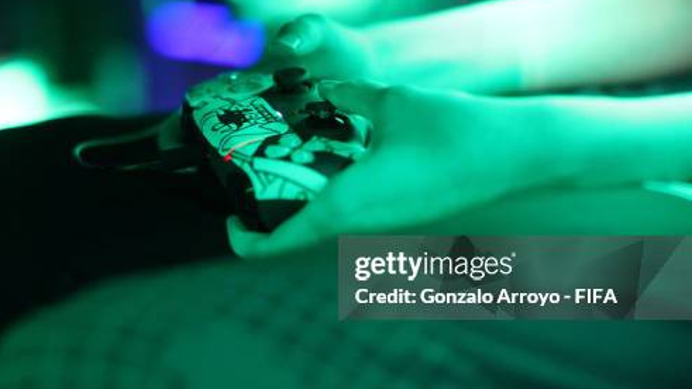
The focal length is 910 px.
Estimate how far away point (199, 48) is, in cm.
72.0
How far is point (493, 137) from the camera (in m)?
0.548
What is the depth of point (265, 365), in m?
0.462
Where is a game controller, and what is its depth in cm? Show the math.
Position in the image: (269, 140)
Endpoints: (183, 107), (346, 167)
Size in the image = sqrt((346 - 183)^2 + (167 - 107)^2) = 174 px
Physical size: about 10.5 cm
Distance = focal length * physical size / size in the image = 910 * 10.5 / 174 = 54.9 cm
